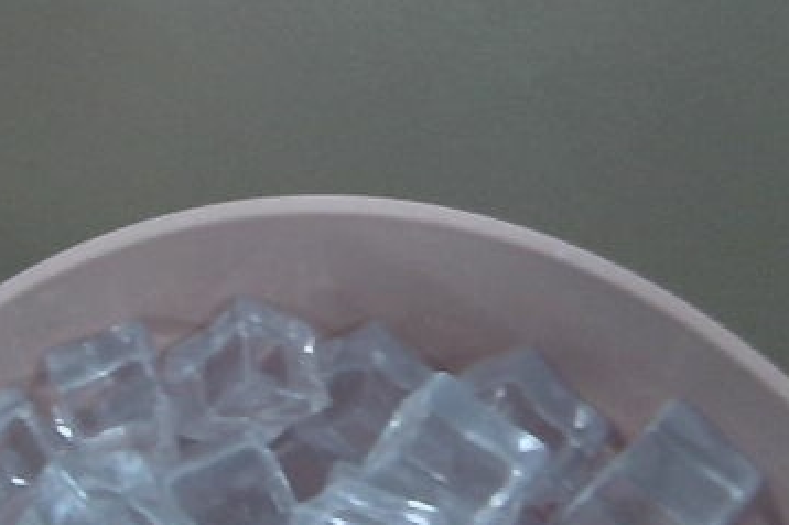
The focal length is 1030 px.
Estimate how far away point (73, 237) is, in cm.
28.8
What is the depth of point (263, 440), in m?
0.20
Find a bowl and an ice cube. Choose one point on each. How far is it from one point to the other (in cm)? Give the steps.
Bowl: pixel (466, 287), depth ≈ 19.6 cm
Ice cube: pixel (245, 376), depth ≈ 20.1 cm
Offset across the image ≈ 4.6 cm
Depth offset = 20.1 - 19.6 = 0.5 cm
Distance = √(offset across the image² + depth offset²) = √(4.6² + 0.5²) = 4.6 cm
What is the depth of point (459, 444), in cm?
19.1
